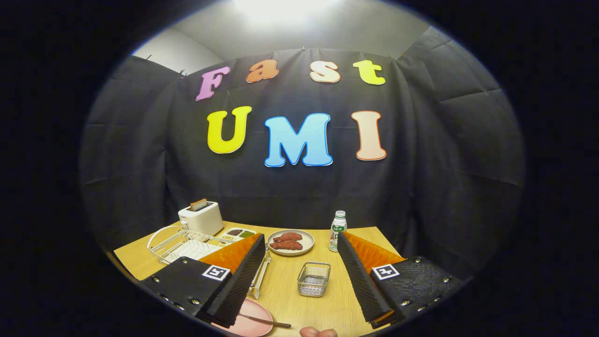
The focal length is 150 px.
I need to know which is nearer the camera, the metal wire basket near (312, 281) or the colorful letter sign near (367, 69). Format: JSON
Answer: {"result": "metal wire basket"}
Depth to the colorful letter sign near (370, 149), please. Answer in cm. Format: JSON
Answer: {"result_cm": 71.8}
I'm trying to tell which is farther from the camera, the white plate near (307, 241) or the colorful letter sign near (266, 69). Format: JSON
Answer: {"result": "colorful letter sign"}
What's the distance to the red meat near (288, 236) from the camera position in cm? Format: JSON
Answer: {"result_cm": 63.0}
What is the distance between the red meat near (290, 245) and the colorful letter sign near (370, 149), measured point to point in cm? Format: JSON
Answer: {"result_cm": 63.4}
